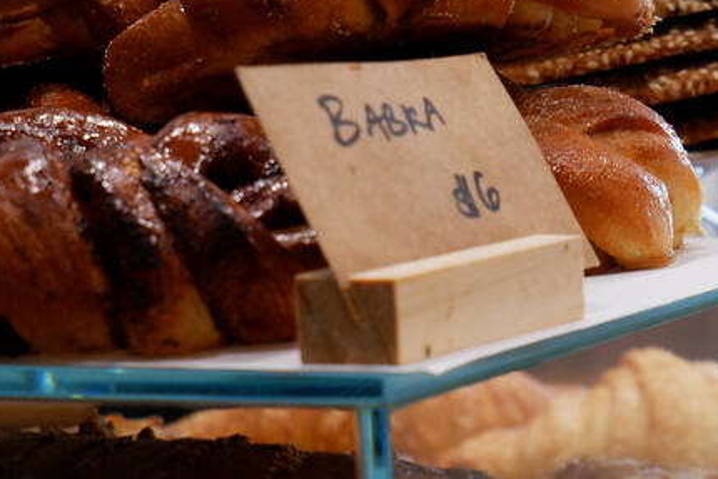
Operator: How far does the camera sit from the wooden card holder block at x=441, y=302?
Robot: 53.3 centimetres
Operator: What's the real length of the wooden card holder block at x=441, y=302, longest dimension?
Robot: 6.7 centimetres
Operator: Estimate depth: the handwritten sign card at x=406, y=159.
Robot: 56.2 centimetres
